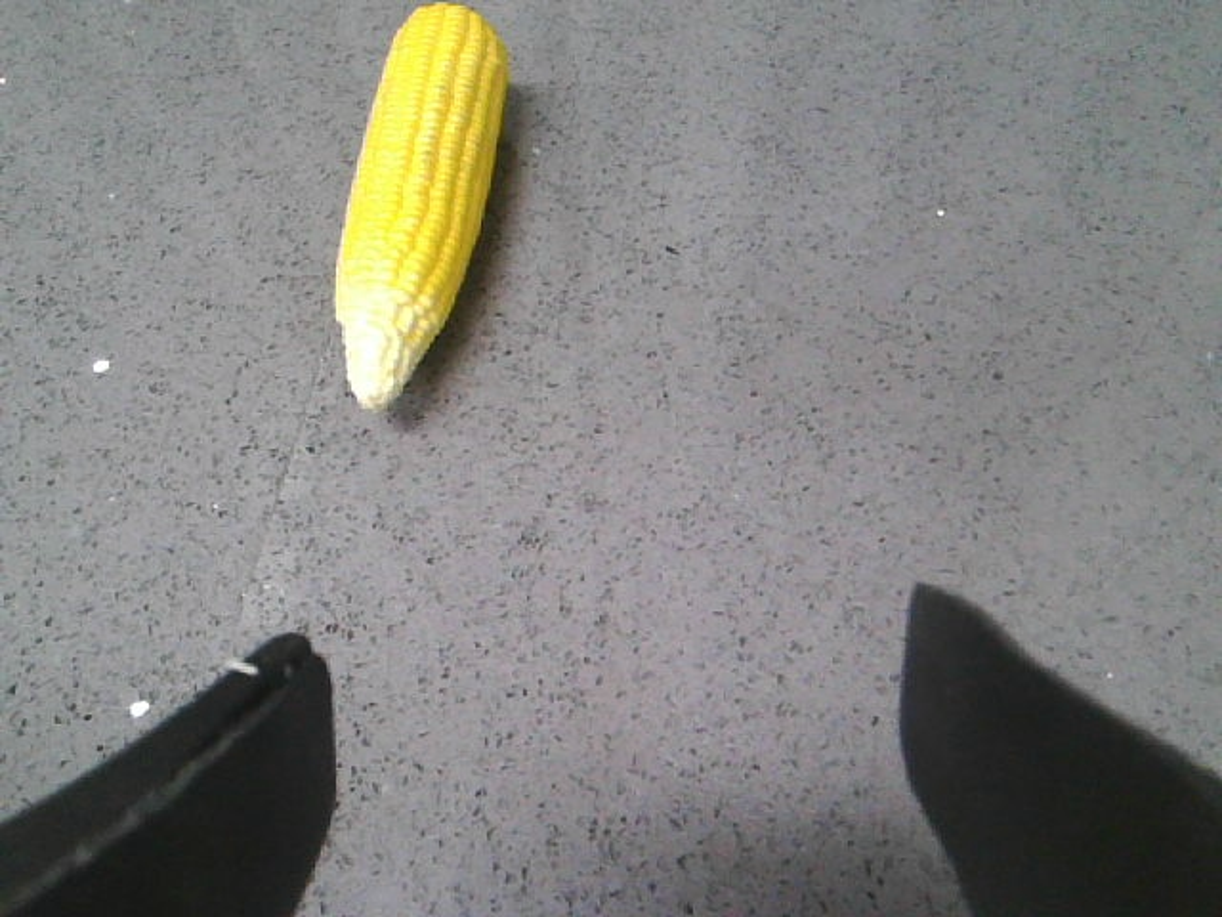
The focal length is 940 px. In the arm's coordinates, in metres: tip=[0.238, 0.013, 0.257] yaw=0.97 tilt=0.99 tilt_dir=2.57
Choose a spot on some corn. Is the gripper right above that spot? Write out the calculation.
Corn: at (417, 199)
Going straight down, the gripper lands at: (663, 914)
Gap right in the picture ≈ -0.071 m
Gap up in the picture ≈ 0.212 m
Picture right, in the arm's axes = (cos(yaw), sin(yaw)) = (cos(0.97), sin(0.97)) = (0.565, 0.825)
Picture up, in the arm's axes = (-sin(yaw), cos(yaw)) = (-0.825, 0.565)
Move = gap right × picture right + gap up × picture up = -0.071 × (0.565, 0.825) + 0.212 × (-0.825, 0.565) = (-0.215, 0.061) m
Target = tip + move = (0.238, 0.013) + (-0.215, 0.061) = (0.023, 0.074) m
Length of the move = √((-0.215)² + 0.061²) = 0.223 m
Lined up (within 0.02 m)? 0.223 ≥ 0.02, so no
